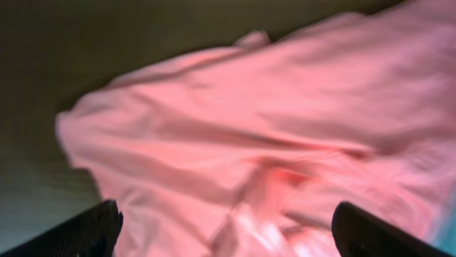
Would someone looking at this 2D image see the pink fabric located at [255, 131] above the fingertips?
Yes.
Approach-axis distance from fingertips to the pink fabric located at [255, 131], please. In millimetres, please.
Looks like 219 mm.
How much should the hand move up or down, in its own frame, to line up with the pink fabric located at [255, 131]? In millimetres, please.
It's 67 mm down.
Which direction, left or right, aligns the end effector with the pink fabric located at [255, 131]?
I'm going with right.
